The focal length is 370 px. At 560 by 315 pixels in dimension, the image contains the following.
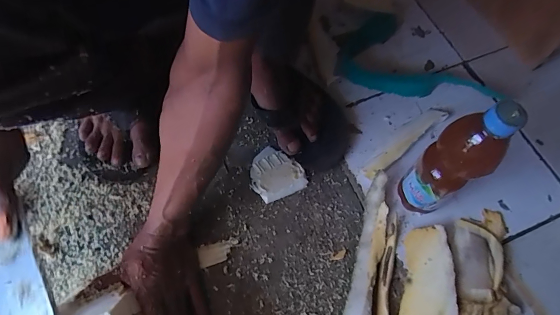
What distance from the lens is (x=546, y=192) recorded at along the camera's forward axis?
1.874ft

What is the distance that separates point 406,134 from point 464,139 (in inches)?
8.13

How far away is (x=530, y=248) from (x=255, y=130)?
0.480 m

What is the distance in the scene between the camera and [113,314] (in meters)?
0.389

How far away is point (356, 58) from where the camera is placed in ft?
2.138

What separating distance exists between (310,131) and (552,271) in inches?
16.71

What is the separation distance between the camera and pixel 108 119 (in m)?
0.561

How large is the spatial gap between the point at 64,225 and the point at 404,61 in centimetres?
61.3

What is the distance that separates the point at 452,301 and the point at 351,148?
0.840 feet

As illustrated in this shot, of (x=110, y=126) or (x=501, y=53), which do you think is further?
(x=501, y=53)

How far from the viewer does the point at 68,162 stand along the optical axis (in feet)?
1.862

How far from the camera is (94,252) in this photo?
51.2cm

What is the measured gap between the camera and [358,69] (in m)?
0.639

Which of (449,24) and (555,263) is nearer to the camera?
(555,263)

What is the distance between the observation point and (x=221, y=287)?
502 mm

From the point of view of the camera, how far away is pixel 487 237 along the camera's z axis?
20.37 inches

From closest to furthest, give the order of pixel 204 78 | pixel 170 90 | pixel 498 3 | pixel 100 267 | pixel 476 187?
pixel 204 78 < pixel 170 90 < pixel 100 267 < pixel 476 187 < pixel 498 3

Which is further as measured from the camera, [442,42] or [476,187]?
[442,42]

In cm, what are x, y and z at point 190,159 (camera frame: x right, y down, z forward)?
(-9.8, 0.2, 39.8)

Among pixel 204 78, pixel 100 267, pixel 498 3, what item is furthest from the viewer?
pixel 498 3

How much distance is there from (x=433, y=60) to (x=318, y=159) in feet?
0.906

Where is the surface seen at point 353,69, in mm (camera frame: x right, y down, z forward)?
(125, -151, 639)

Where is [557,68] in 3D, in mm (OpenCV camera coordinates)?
(681, -217, 918)
